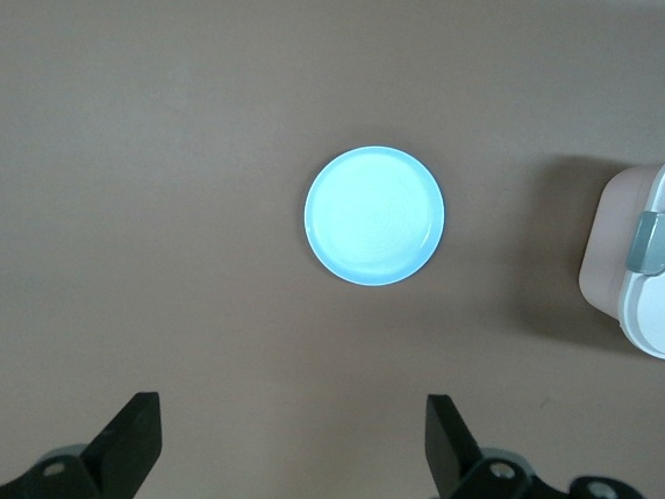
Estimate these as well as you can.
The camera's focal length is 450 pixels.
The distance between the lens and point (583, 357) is 0.654 meters.
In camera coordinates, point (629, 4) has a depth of 0.588 meters.
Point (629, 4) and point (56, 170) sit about 0.792 meters from each other.
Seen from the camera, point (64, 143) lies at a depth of 0.601 meters.
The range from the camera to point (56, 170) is 0.606 meters.
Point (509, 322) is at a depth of 0.645 meters.
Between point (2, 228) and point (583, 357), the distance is 0.845 meters.
